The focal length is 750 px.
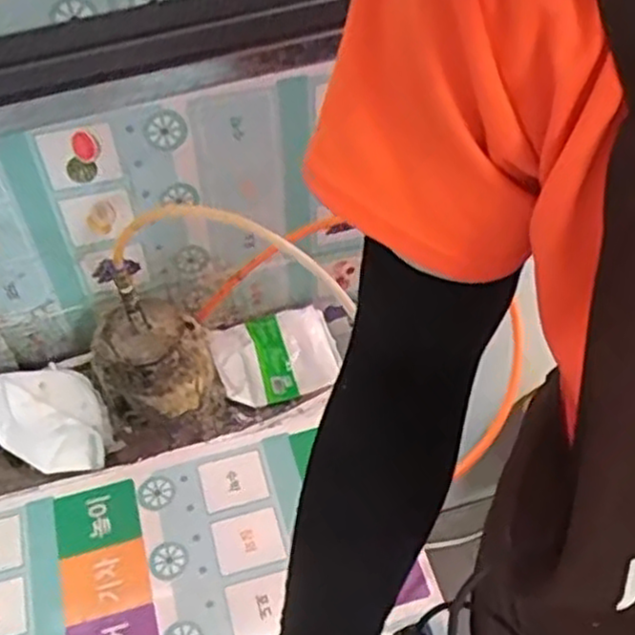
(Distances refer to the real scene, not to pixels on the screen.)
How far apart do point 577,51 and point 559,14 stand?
1.3cm

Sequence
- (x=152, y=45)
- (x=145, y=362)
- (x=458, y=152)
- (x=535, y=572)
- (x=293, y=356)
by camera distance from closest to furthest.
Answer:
(x=458, y=152) → (x=535, y=572) → (x=152, y=45) → (x=145, y=362) → (x=293, y=356)

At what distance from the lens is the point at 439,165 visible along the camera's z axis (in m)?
0.314

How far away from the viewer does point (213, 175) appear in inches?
30.85

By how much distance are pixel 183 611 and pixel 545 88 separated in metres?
0.592

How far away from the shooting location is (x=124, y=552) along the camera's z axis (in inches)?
29.13

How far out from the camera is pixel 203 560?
2.376ft

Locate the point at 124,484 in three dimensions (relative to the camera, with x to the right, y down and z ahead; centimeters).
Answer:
(-20.7, 18.1, 79.0)

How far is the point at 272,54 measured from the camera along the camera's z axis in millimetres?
721

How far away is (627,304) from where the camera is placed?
269 mm

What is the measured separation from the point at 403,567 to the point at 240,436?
394mm

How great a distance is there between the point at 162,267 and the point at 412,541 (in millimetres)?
489

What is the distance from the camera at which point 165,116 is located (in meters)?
0.731

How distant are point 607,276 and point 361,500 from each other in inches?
9.51

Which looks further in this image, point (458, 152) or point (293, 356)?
point (293, 356)

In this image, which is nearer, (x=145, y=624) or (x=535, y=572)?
(x=535, y=572)

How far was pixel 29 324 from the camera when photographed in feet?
2.791

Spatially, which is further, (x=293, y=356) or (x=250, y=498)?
(x=293, y=356)

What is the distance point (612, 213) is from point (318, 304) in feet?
2.329

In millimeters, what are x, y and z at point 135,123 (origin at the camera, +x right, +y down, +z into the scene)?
(-169, -175, 725)

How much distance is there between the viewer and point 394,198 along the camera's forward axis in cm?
33.1

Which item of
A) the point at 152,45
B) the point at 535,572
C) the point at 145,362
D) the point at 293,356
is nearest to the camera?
the point at 535,572

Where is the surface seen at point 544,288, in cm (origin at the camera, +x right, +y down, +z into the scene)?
(9.8, -1.1, 33.1)
